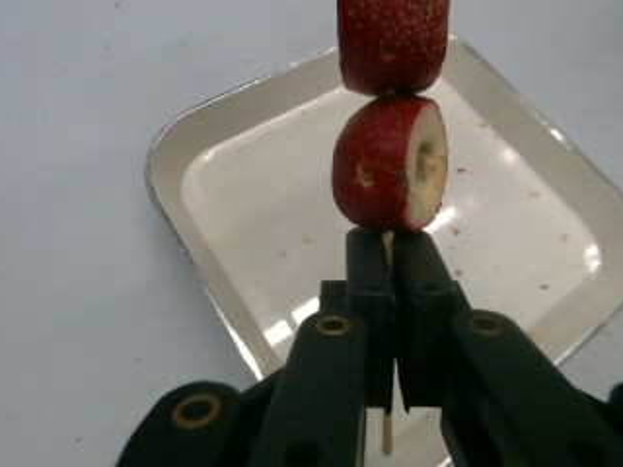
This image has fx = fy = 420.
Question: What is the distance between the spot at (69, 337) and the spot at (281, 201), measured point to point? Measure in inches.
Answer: Looks like 3.4in.

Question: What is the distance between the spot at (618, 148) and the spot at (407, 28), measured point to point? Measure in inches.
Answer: Looks like 6.6in.

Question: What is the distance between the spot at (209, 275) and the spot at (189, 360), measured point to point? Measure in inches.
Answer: Looks like 1.2in.

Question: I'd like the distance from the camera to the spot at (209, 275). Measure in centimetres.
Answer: It's about 14.6cm away.

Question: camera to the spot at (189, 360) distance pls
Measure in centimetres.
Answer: Around 14.4cm.

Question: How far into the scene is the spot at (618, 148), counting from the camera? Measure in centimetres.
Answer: The spot at (618, 148) sits about 19.0cm away.

